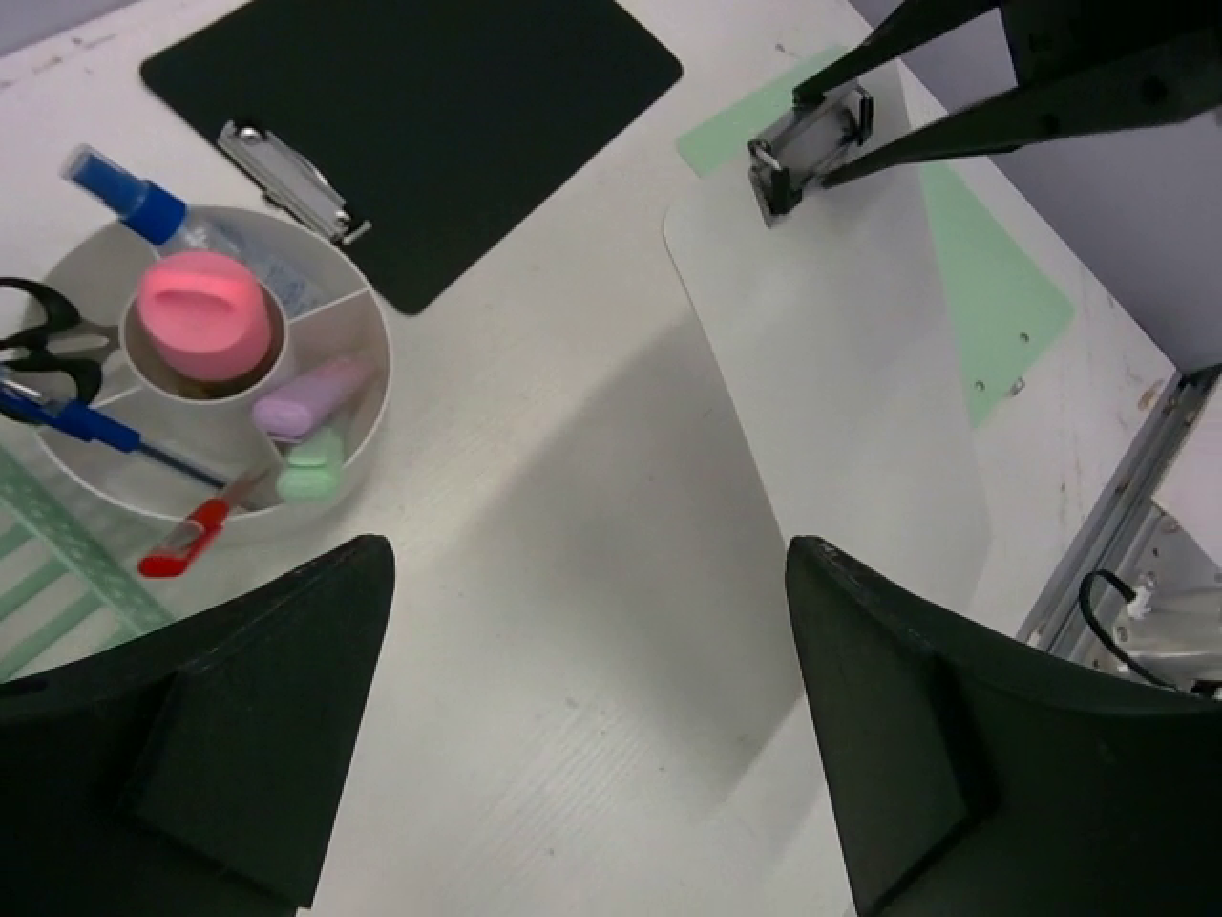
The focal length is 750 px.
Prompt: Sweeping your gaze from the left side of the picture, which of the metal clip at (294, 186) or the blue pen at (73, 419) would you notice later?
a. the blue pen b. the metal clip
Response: b

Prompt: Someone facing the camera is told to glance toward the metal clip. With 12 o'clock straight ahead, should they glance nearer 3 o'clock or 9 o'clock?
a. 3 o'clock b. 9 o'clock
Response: a

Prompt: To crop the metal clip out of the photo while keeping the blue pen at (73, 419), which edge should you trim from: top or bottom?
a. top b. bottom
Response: a

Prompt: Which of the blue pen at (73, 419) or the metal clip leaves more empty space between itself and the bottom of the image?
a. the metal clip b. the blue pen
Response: a

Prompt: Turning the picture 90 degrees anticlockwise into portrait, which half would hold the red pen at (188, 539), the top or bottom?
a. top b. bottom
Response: b

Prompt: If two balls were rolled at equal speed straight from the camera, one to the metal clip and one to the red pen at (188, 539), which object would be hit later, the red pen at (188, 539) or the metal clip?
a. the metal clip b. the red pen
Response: a

